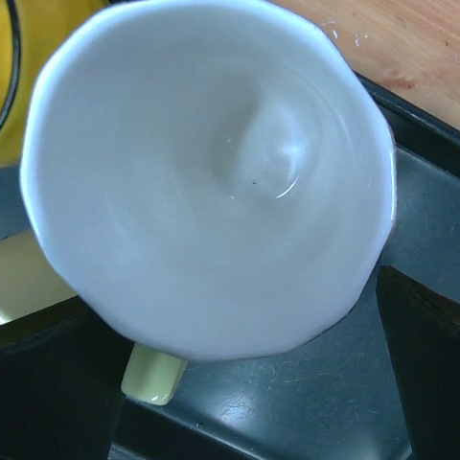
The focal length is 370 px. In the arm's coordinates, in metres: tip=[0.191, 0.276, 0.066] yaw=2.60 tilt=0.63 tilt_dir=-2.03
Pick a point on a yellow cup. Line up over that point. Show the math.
Yellow cup: at (20, 33)
Spot straight below the gripper: (264, 276)
Gap right in the picture ≈ -0.063 m
Gap up in the picture ≈ 0.082 m
Picture right, in the arm's axes = (cos(yaw), sin(yaw)) = (cos(2.60), sin(2.60)) = (-0.857, 0.516)
Picture up, in the arm's axes = (-sin(yaw), cos(yaw)) = (-0.516, -0.857)
Move = gap right × picture right + gap up × picture up = -0.063 × (-0.857, 0.516) + 0.082 × (-0.516, -0.857) = (0.012, -0.103) m
New position = tip + move = (0.191, 0.276) + (0.012, -0.103) = (0.203, 0.173) m
Length of the move = √(0.012² + (-0.103)²) = 0.104 m
Lined up already (within 0.02 m)? 0.104 ≥ 0.02, so no
